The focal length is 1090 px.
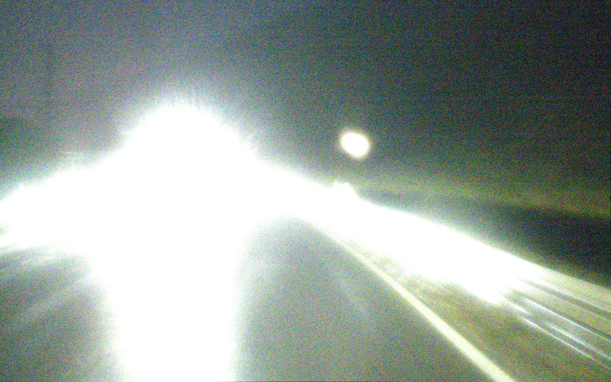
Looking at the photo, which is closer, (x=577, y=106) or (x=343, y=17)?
(x=577, y=106)

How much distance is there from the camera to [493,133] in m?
40.3

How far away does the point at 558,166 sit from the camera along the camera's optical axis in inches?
989

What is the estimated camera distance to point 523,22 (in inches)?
2437

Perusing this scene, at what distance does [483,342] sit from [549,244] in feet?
24.8

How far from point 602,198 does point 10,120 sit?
1816 cm

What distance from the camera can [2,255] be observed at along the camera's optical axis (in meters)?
20.4

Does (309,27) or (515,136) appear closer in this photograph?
(515,136)

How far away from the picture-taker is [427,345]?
10.1 meters

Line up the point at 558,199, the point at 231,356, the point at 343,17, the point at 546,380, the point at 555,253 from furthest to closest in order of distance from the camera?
the point at 343,17, the point at 558,199, the point at 555,253, the point at 231,356, the point at 546,380

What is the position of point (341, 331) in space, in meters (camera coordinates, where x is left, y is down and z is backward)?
(-0.37, 1.40, -10.64)

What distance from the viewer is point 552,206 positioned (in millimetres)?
21183

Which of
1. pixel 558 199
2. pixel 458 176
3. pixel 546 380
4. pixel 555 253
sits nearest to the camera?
pixel 546 380

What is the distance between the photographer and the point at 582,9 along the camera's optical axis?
54.1 m

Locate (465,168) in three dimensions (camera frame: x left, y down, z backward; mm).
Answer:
(-5391, -599, -36296)

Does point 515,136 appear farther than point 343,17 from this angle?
No

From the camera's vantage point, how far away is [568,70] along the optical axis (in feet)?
177

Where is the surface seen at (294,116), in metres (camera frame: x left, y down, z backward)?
(0.34, -2.56, -39.80)

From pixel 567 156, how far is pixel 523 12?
38.7m

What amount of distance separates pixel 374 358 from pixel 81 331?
3.06 meters

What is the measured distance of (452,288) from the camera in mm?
13642

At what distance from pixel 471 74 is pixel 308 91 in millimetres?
36833

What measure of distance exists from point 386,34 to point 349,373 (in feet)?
105
